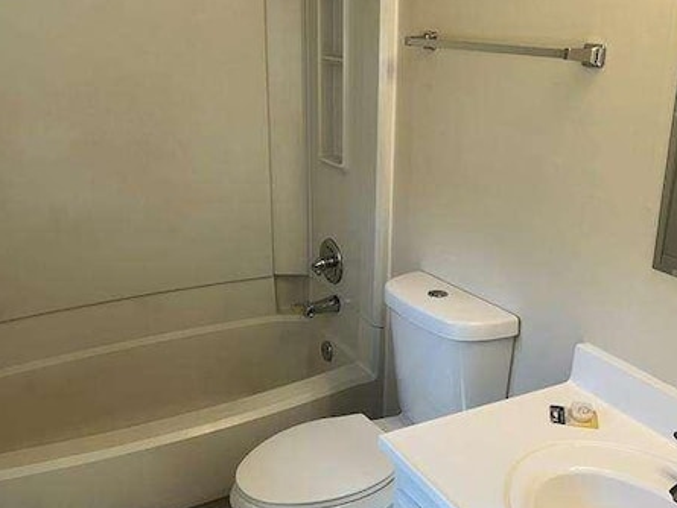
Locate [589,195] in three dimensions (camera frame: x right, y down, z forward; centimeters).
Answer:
(52, -12, 150)

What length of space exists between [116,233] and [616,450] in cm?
190

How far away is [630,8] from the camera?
1.35m

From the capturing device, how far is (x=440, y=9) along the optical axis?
1863mm

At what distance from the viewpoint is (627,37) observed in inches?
53.5

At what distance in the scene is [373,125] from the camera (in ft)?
7.14

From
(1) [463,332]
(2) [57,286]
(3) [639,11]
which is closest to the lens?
(3) [639,11]

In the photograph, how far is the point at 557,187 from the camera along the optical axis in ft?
5.16

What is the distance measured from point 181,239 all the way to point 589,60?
1.75 meters

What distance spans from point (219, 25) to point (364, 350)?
4.13 ft

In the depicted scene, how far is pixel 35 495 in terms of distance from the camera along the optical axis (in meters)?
2.02

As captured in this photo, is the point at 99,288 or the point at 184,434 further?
the point at 99,288

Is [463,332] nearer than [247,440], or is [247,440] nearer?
[463,332]

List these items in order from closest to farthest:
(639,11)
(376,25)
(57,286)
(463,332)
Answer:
(639,11), (463,332), (376,25), (57,286)

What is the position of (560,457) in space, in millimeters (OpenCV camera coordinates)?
(406, 372, 1319)

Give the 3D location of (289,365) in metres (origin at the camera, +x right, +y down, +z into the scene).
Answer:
(-0.20, 0.45, 2.89)

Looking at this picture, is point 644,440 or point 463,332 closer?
point 644,440

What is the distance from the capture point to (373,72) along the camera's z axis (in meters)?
2.13

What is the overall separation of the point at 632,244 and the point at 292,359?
1.72 meters

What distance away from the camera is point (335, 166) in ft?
8.22

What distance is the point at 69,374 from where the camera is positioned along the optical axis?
2.63 m

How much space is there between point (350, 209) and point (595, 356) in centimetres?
111

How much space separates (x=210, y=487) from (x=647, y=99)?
165 cm
